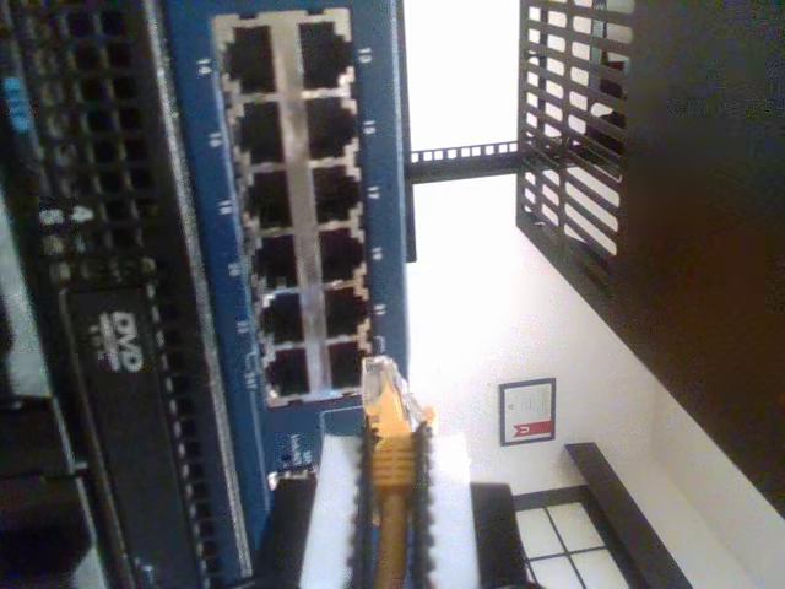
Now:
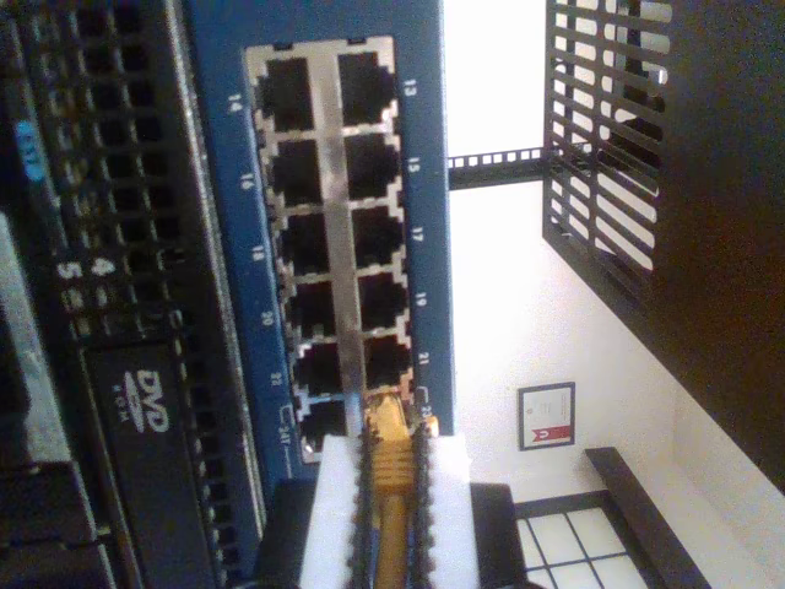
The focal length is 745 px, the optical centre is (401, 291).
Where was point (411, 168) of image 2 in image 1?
[367, 130]
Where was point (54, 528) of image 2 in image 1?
[35, 460]
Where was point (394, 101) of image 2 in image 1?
[350, 67]
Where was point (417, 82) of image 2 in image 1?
[372, 51]
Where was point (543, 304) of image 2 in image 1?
[525, 301]
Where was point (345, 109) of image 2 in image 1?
[305, 74]
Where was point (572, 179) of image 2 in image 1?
[545, 170]
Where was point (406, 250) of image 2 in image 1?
[363, 208]
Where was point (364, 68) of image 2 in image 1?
[323, 36]
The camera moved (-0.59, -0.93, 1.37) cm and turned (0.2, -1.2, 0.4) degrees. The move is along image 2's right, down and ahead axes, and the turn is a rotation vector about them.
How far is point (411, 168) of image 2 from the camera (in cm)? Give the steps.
In image 1: (367, 130)
Lens distortion: small
Corrected for the turn = (367, 130) rotated by (-0.2, 1.2, -0.4) degrees = (382, 133)
Shift in y = 133 - 168 = -35 px
Pixels from centre = 133 - 291 = -158 px
Depth = (focal length * move down - pixels from centre * move ahead) / shift = (745 * (-0.93) - (-158) * 1.37) / (-35) = (-692.85 - (-216.46)) / (-35) = -476.39 / (-35) = 13.6 cm
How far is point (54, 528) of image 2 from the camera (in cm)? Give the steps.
In image 1: (35, 460)
Lens distortion: small
Corrected for the turn = (35, 460) rotated by (-0.2, 1.2, -0.4) degrees = (55, 464)
Shift in y = 464 - 528 = -64 px
Pixels from centre = 464 - 291 = 173 px
Depth = (focal length * move down - pixels from centre * move ahead) / shift = (745 * (-0.93) - 173 * 1.37) / (-64) = (-692.85 - 237.01) / (-64) = -929.86 / (-64) = 14.5 cm
